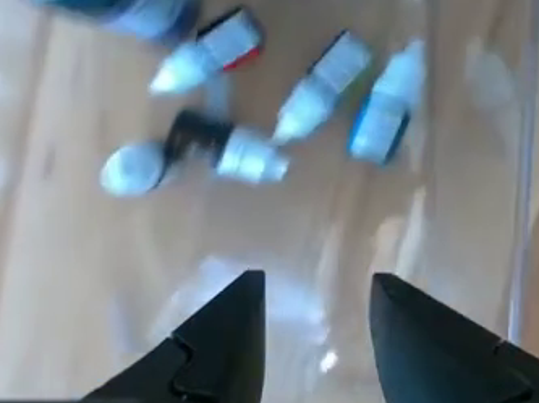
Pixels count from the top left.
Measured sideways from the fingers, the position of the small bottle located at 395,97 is 1.4in right.
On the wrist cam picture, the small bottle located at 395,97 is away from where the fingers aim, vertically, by 1.0in up.
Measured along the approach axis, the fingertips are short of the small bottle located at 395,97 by 4.7in.
